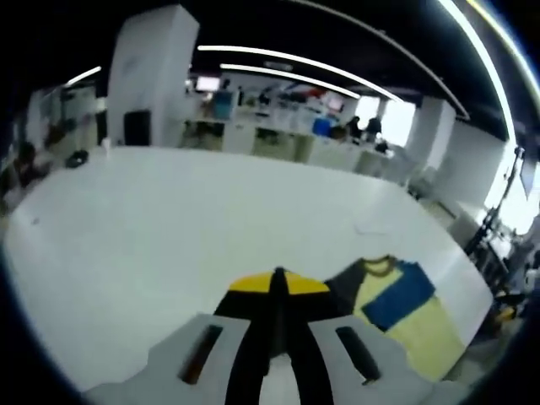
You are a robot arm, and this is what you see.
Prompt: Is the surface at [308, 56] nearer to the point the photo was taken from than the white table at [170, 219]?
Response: No

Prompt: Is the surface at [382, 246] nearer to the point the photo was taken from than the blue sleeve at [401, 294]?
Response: No

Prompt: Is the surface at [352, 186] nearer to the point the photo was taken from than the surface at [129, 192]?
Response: No

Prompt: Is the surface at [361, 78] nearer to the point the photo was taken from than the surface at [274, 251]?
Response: No

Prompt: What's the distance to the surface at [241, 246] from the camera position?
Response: Approximately 42.1 centimeters

